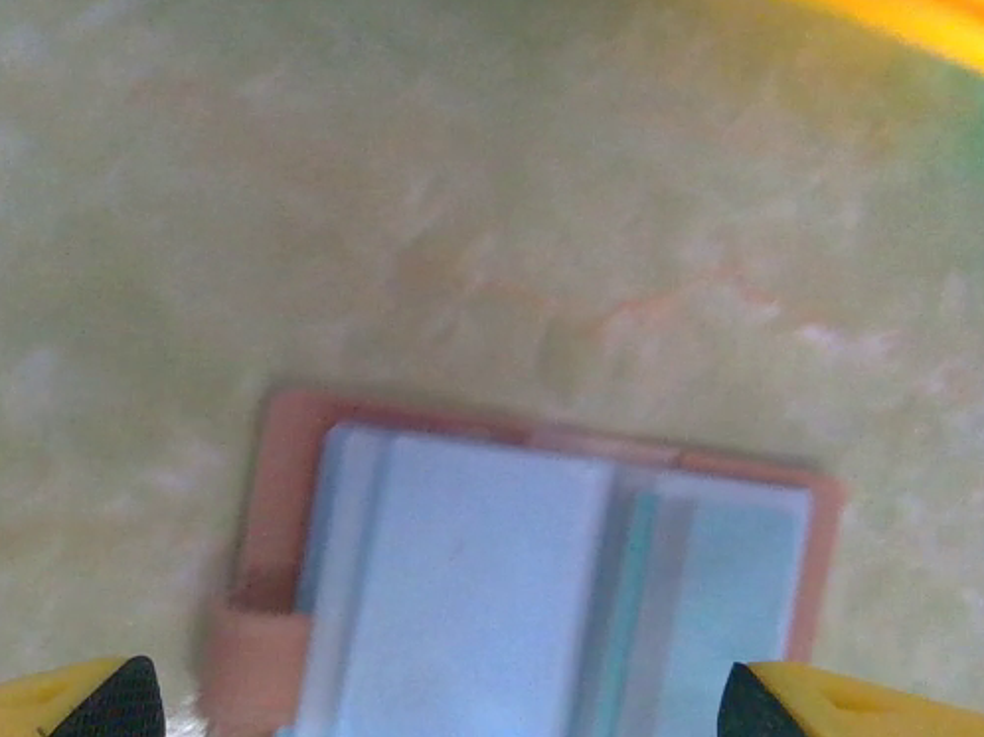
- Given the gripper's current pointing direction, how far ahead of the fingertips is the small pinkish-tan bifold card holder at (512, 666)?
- 2.0 inches
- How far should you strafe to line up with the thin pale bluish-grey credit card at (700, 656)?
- Right 2.5 inches
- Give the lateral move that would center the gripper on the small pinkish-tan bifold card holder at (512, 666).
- Right 0.6 inches
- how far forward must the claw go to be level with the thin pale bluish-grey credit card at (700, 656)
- 2.8 inches
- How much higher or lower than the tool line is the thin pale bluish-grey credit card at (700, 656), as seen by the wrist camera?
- Down 3.0 inches
